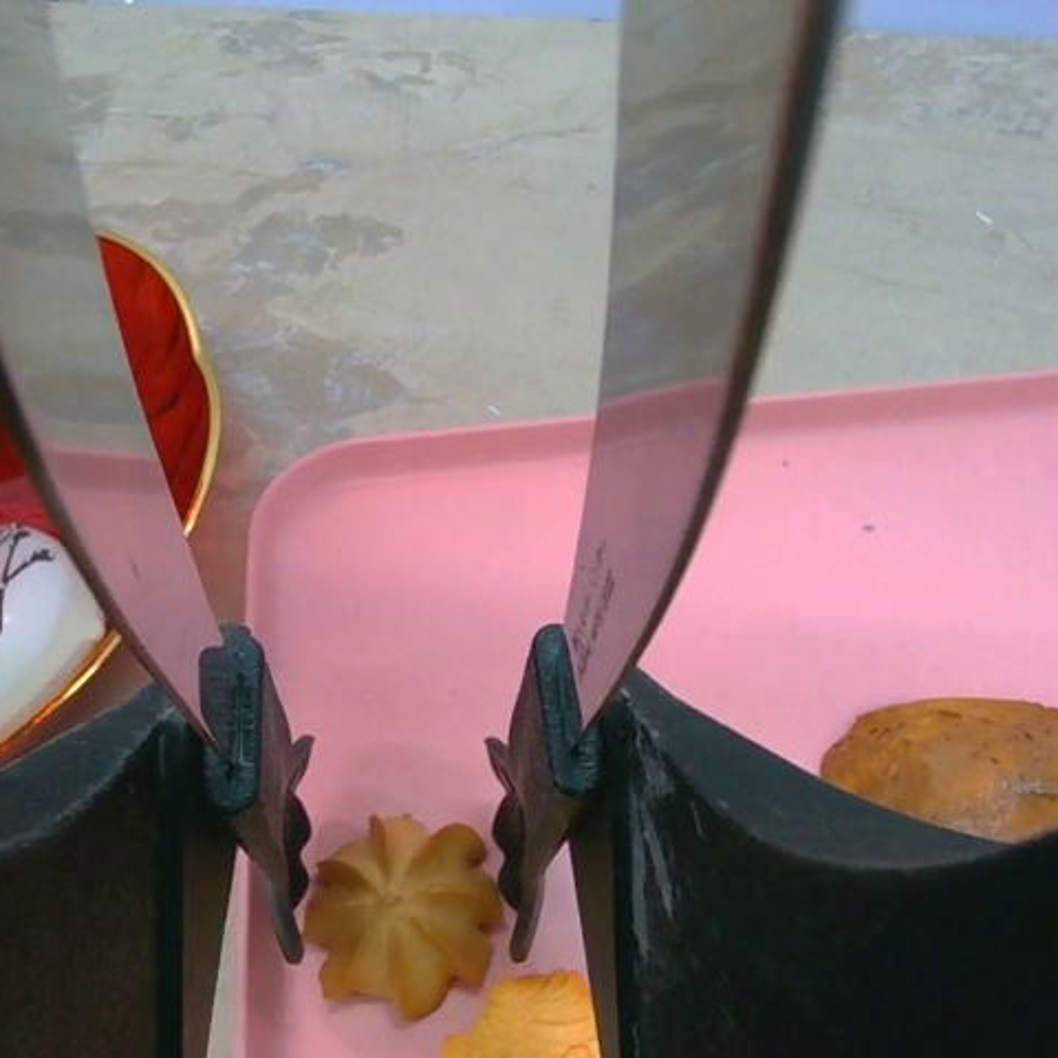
Suppose the pink tray at (x=1039, y=538) gets nudged to the left in the picture; would it end up more centred?
A. no
B. yes

B

To tow the pink tray at (x=1039, y=538) closer to the centre of the photo, which side of it should the rope be tied to, left or right?
A. left
B. right

A

